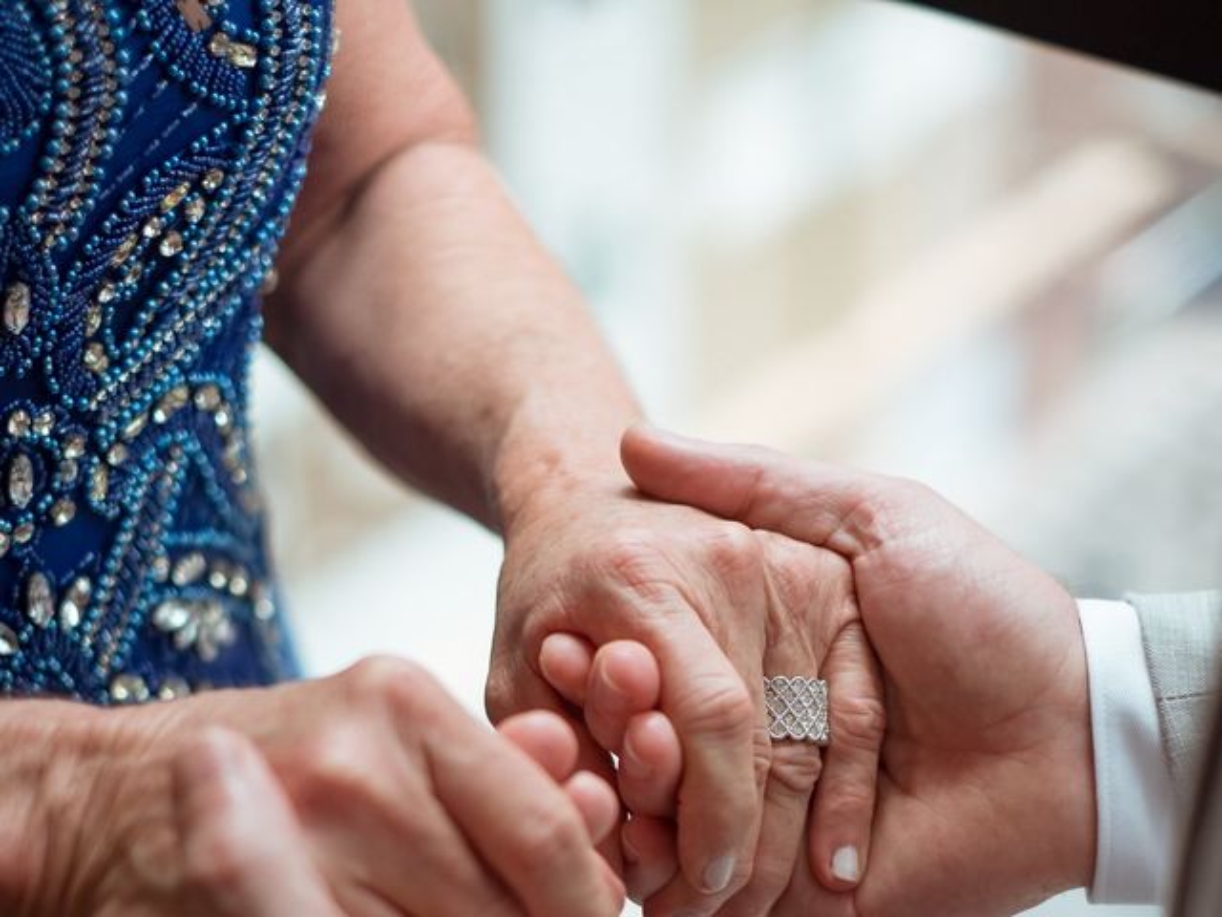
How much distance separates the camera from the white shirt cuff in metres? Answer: 0.733 meters
